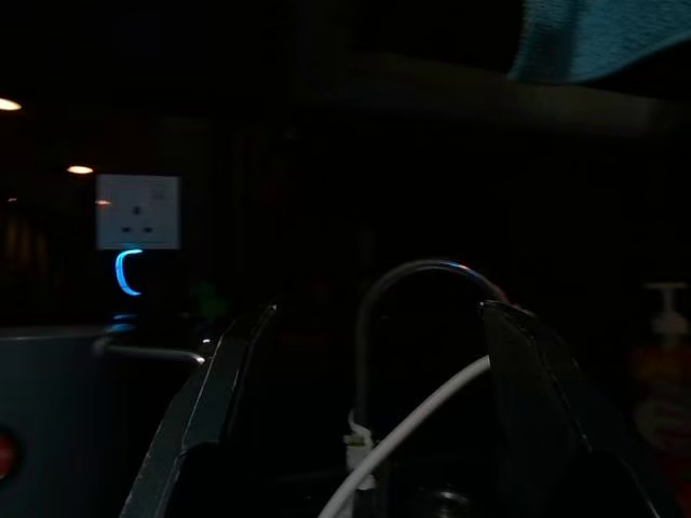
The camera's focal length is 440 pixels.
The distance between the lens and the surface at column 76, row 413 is 321 millimetres.
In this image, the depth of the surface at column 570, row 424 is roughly 67 millimetres.
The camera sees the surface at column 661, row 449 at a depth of 478 millimetres.
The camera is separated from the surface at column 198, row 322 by 434 millimetres.
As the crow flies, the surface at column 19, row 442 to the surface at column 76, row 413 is 36 millimetres.
